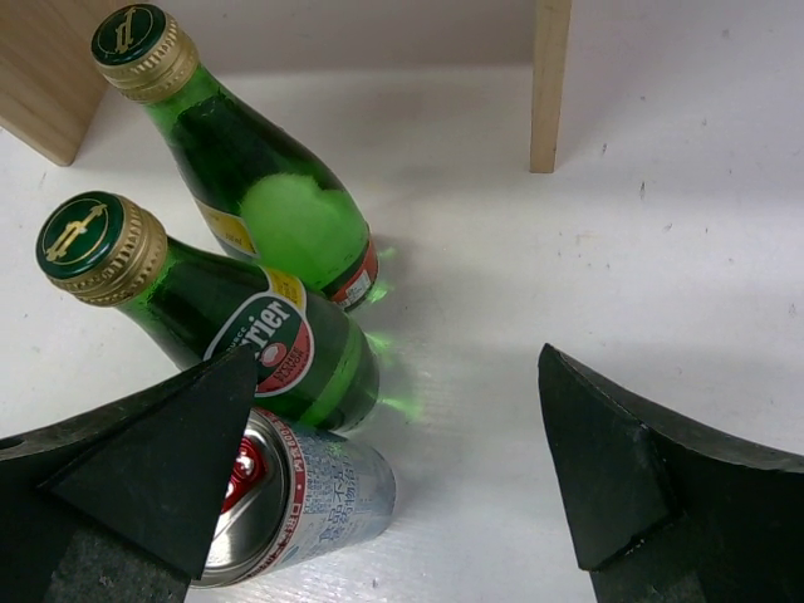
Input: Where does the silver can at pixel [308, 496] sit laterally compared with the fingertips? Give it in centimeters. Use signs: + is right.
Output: -2.6
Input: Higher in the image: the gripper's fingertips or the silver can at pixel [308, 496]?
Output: the gripper's fingertips
